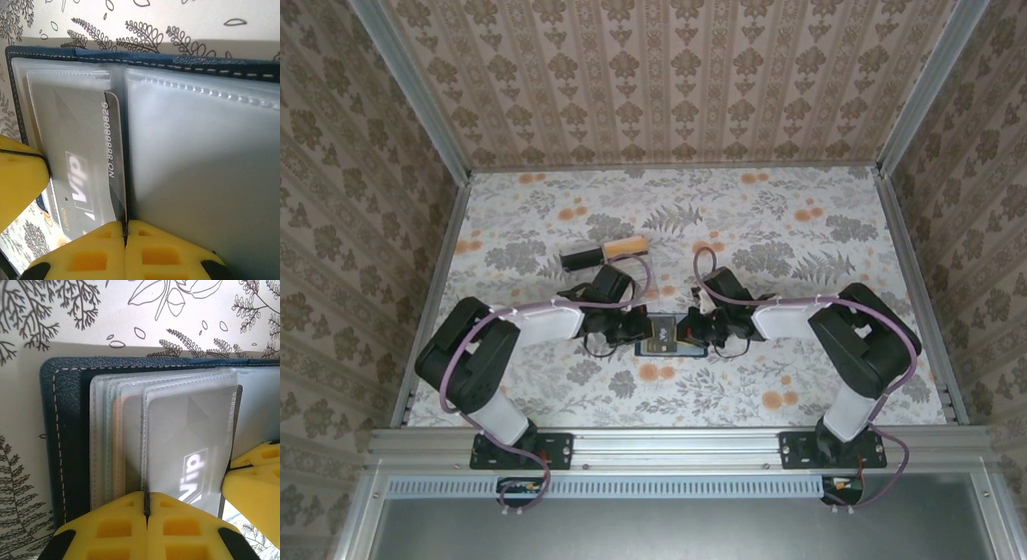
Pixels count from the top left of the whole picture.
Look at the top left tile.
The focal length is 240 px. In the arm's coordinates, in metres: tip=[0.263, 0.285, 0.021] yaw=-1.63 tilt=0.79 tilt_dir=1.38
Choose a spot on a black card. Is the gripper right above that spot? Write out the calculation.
Black card: at (80, 178)
Going straight down, the gripper lands at: (130, 229)
Offset right in the image ≈ -0.026 m
Offset up in the image ≈ 0.014 m
Image right, in the arm's axes = (cos(yaw), sin(yaw)) = (cos(-1.63), sin(-1.63)) = (-0.059, -0.998)
Image up, in the arm's axes = (-sin(yaw), cos(yaw)) = (0.998, -0.059)
Move = offset right · image right + offset up · image up = -0.026 · (-0.059, -0.998) + 0.014 · (0.998, -0.059) = (0.016, 0.025) m
Goal = tip + move = (0.263, 0.285) + (0.016, 0.025) = (0.279, 0.310) m
Distance to move = √(0.016² + 0.025²) = 0.030 m
Lined up (within 0.02 m)? 0.030 ≥ 0.02, so no
